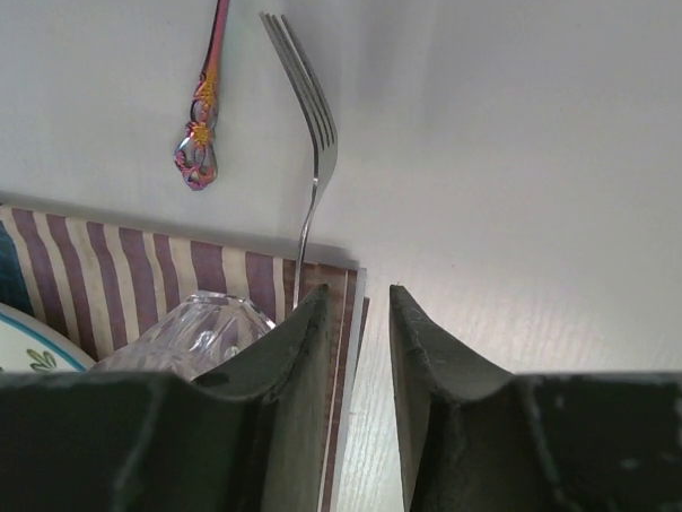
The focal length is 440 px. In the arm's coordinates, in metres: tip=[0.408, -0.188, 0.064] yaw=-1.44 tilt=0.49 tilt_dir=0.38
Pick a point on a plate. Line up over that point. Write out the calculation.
Plate: at (20, 337)
Spot straight below the gripper: (374, 239)
Error right in the image ≈ -0.193 m
Error up in the image ≈ -0.063 m
Image right, in the arm's axes = (cos(yaw), sin(yaw)) = (cos(-1.44), sin(-1.44)) = (0.130, -0.991)
Image up, in the arm's axes = (-sin(yaw), cos(yaw)) = (0.991, 0.130)
Move = error right × image right + error up × image up = -0.193 × (0.130, -0.991) + (-0.063) × (0.991, 0.130) = (-0.088, 0.183) m
Goal = tip + move = (0.408, -0.188) + (-0.088, 0.183) = (0.320, -0.005) m
Length of the move = √((-0.088)² + 0.183²) = 0.203 m
Lined up already (within 0.02 m)? 0.203 ≥ 0.02, so no
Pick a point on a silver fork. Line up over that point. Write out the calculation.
Silver fork: at (309, 94)
Spot straight below the gripper: (374, 239)
Error right in the image ≈ -0.025 m
Error up in the image ≈ 0.061 m
Image right, in the arm's axes = (cos(yaw), sin(yaw)) = (cos(-1.44), sin(-1.44)) = (0.130, -0.991)
Image up, in the arm's axes = (-sin(yaw), cos(yaw)) = (0.991, 0.130)
Move = error right × image right + error up × image up = -0.025 × (0.130, -0.991) + 0.061 × (0.991, 0.130) = (0.057, 0.033) m
Goal = tip + move = (0.408, -0.188) + (0.057, 0.033) = (0.465, -0.155) m
Length of the move = √(0.057² + 0.033²) = 0.066 m
Lined up already (within 0.02 m)? 0.066 ≥ 0.02, so no
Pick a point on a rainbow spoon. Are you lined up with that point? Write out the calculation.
Rainbow spoon: at (194, 156)
Spot straight below the gripper: (374, 239)
Error right in the image ≈ -0.078 m
Error up in the image ≈ 0.036 m
Image right, in the arm's axes = (cos(yaw), sin(yaw)) = (cos(-1.44), sin(-1.44)) = (0.130, -0.991)
Image up, in the arm's axes = (-sin(yaw), cos(yaw)) = (0.991, 0.130)
Move = error right × image right + error up × image up = -0.078 × (0.130, -0.991) + 0.036 × (0.991, 0.130) = (0.026, 0.082) m
Goal = tip + move = (0.408, -0.188) + (0.026, 0.082) = (0.434, -0.106) m
Length of the move = √(0.026² + 0.082²) = 0.086 m
Lined up (within 0.02 m)? 0.086 ≥ 0.02, so no
